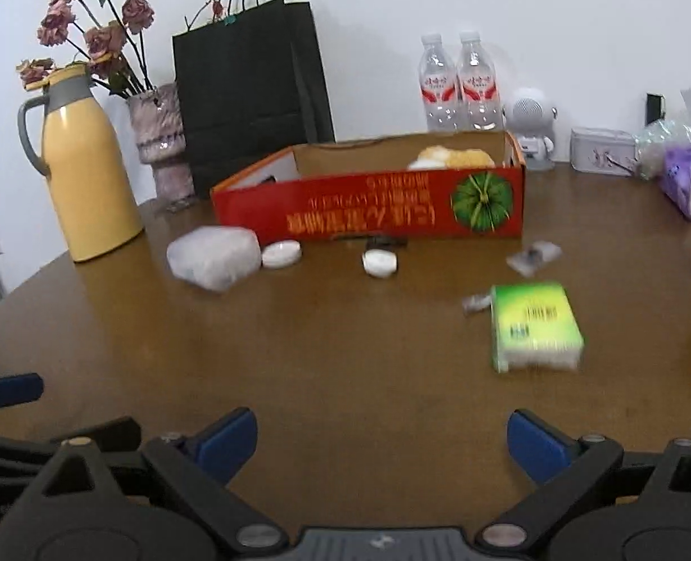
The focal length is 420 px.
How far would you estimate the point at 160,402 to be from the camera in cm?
25.0

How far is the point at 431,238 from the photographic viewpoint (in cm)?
39.9

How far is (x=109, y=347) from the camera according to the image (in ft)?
1.07

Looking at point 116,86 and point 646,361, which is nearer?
point 646,361

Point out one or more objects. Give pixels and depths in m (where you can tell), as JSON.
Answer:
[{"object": "yellow jug", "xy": [88, 168], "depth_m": 0.535}, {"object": "flower vase", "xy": [158, 146], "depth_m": 0.729}, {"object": "black paper bag", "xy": [251, 90], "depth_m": 0.633}, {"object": "clear plastic pack", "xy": [214, 258]}, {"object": "red cardboard box", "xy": [372, 210], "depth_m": 0.401}, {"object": "green tissue pack", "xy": [536, 327], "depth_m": 0.220}]

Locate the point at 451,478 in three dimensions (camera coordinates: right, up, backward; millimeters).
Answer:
(46, -88, -167)

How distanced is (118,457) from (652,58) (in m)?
0.81

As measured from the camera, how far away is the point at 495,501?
0.496 ft

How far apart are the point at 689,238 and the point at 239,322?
17.47 inches

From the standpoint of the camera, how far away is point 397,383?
0.757 ft

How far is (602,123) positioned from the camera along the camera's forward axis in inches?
22.72

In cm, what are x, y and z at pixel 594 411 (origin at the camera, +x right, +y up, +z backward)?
(12.7, -6.6, -18.0)

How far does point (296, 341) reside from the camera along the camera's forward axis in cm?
28.4

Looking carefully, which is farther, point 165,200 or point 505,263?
point 165,200

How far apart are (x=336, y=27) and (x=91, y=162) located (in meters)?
0.46

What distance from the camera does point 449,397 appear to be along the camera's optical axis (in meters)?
0.21

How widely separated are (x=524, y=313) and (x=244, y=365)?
18.3 cm

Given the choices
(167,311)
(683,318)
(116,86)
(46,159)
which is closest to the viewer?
(683,318)
